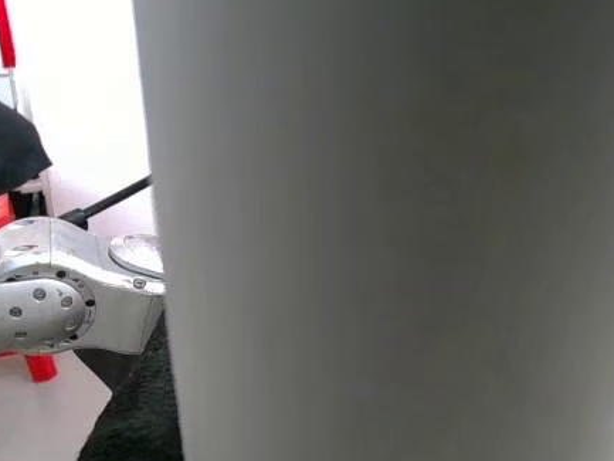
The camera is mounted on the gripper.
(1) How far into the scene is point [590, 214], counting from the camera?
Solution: 44 millimeters
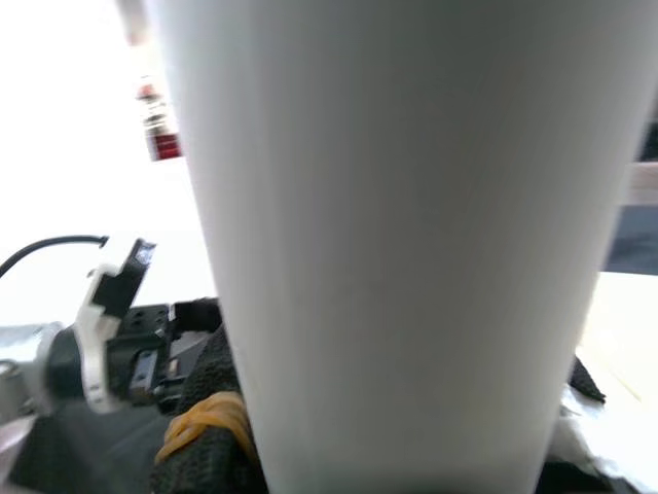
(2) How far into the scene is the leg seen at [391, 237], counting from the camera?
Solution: 46 millimeters
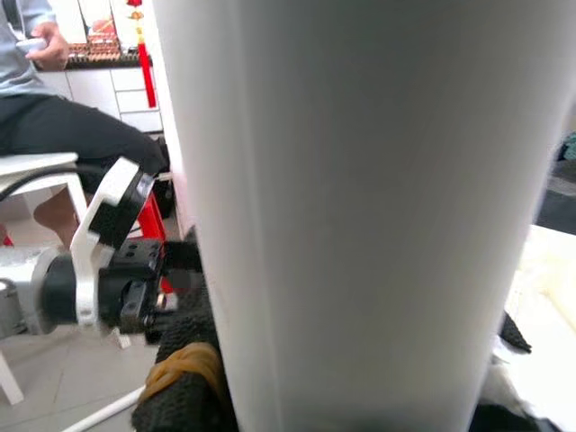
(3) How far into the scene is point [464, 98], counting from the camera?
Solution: 41 millimeters
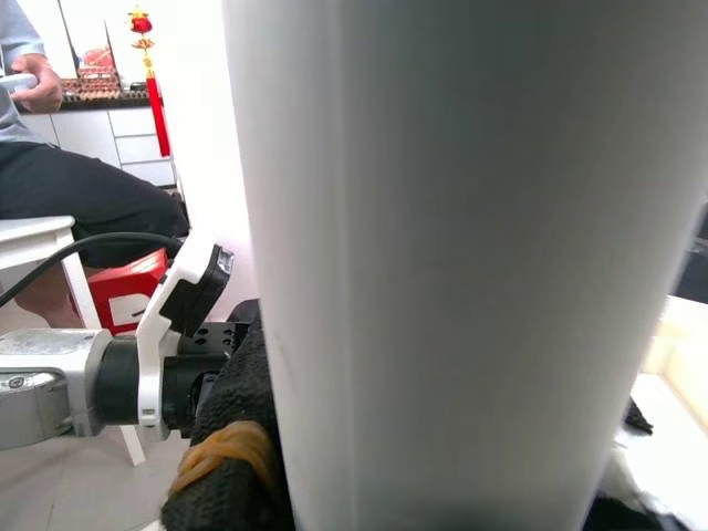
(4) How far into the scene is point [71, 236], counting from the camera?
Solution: 873 millimeters
